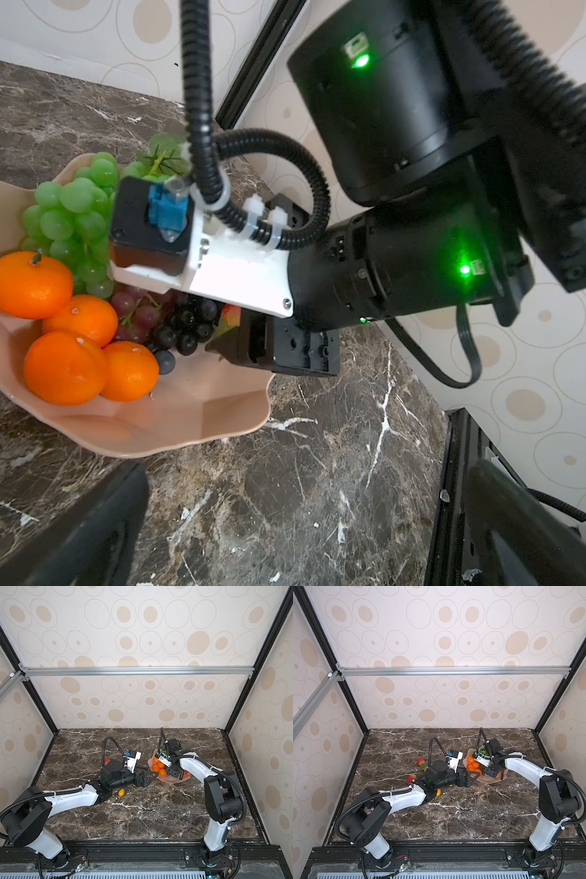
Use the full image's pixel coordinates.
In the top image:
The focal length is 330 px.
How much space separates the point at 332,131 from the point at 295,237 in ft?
0.16

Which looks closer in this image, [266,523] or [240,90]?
[266,523]

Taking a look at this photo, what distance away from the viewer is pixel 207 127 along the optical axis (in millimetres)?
117

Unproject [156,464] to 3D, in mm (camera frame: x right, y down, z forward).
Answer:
(-101, 120, 249)

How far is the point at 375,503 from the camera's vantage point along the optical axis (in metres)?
0.35

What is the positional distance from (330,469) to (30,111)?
482 millimetres

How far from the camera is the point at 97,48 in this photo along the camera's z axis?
45.4 cm

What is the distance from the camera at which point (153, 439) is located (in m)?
0.21

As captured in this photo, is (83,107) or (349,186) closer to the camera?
(349,186)

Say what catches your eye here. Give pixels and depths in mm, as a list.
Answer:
- shallow pale pink wavy-rimmed bowl (165, 431): 220 mm

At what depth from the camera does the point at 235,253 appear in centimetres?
16.8

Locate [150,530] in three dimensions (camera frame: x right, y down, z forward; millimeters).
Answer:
(-95, 150, 225)

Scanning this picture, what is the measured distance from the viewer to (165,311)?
11.97 inches

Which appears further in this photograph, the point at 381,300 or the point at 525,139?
the point at 381,300

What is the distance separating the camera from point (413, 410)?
50.4 centimetres

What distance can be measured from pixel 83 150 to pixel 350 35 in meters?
0.38

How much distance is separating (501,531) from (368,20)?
14.4 cm

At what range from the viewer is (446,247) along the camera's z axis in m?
0.14
